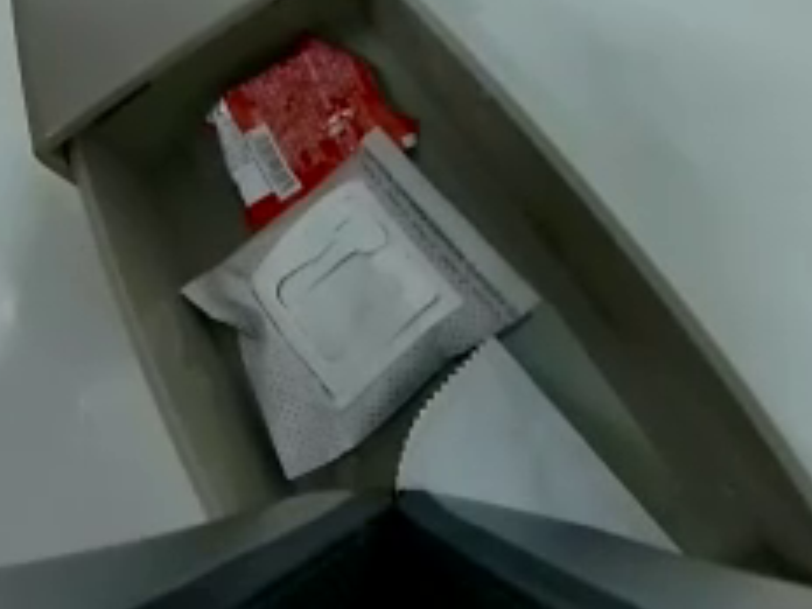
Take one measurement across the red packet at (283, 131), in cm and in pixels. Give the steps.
Real size ≈ 5.7 cm
Edges: (226, 163), (376, 81)
Size in the image = sqrt((376 - 226)^2 + (163 - 81)^2) = 171 px
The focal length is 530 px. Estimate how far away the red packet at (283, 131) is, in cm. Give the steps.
Depth = focal length * real size / size in the image = 530 * 5.7 / 171 = 17.7 cm
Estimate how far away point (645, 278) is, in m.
0.106
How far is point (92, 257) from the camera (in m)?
0.192
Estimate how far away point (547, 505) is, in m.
0.132
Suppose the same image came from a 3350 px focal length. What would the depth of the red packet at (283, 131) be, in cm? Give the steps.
Depth = focal length * real size / size in the image = 3350 * 5.7 / 171 = 111.7 cm
